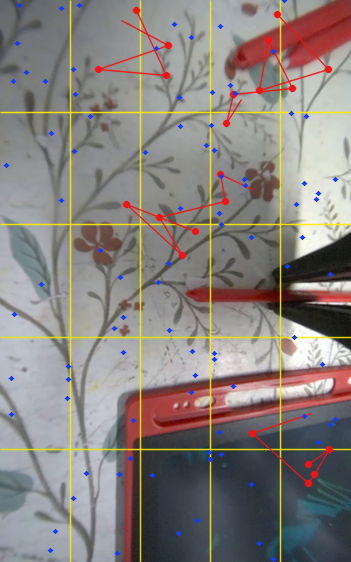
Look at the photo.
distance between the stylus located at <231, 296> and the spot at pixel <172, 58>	10.0 cm
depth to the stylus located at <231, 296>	8.6 cm
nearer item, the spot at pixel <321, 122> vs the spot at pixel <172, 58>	the spot at pixel <172, 58>
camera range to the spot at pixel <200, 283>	8.4 cm
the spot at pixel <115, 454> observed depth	7.6 cm
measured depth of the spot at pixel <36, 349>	6.9 cm
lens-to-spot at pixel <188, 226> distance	8.2 cm
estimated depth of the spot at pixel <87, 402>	7.3 cm
